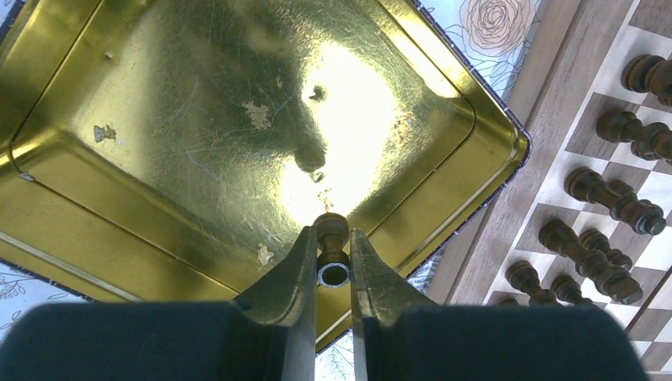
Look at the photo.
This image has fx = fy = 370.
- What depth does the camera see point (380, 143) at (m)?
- 0.191 m
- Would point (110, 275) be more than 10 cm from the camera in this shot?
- yep
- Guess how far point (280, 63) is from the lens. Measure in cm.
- 16.8 cm
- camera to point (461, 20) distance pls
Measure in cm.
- 17.4 cm
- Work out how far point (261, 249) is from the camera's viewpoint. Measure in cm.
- 21.0 cm
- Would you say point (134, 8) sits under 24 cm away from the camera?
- yep
